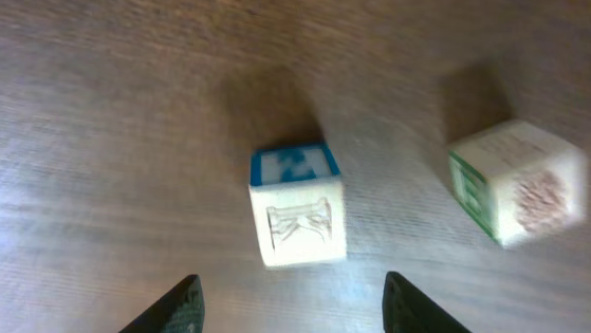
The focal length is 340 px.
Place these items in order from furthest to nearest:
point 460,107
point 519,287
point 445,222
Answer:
point 519,287, point 445,222, point 460,107

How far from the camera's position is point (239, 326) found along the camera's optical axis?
174 mm

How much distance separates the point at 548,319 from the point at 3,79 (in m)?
0.285

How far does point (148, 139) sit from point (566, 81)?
0.539 feet

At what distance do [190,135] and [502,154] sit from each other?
0.371 ft

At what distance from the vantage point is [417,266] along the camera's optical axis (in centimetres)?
16.9

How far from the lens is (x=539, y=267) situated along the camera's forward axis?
0.585ft

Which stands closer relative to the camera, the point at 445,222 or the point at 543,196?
the point at 543,196

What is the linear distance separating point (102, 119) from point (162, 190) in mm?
34

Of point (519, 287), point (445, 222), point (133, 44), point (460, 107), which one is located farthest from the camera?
point (519, 287)

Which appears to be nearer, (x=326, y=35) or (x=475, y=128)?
(x=326, y=35)

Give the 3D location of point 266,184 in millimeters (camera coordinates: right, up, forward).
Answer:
(-9, -6, 110)

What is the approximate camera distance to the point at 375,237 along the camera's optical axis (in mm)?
158

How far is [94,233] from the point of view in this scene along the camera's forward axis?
0.142 m

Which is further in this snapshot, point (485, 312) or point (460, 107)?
point (485, 312)

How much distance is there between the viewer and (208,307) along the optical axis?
166 millimetres

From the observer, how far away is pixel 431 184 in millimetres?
149

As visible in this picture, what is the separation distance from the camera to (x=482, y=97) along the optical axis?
0.134 metres

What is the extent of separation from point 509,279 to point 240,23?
0.182 m

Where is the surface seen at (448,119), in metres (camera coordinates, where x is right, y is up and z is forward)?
(0.061, 0.019, 0.137)

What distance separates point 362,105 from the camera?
0.429 feet

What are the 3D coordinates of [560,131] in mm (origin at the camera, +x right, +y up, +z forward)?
(113, 15, 144)

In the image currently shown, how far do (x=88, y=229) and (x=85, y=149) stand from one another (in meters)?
0.036
